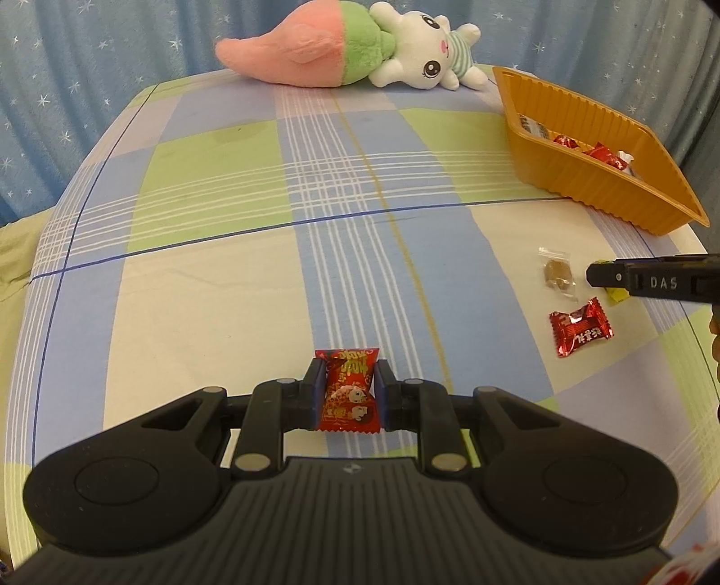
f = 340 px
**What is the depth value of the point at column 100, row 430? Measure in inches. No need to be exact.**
I'd say 6 in.

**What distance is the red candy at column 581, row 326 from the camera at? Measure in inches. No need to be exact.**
Close to 8 in.

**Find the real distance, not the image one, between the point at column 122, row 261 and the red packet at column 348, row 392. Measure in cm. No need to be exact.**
My estimate is 22 cm.

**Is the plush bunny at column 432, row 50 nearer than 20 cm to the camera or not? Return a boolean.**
false

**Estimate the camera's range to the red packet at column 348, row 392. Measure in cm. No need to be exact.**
Depth: 14 cm.

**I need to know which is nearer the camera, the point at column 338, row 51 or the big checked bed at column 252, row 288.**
That would be the big checked bed at column 252, row 288.

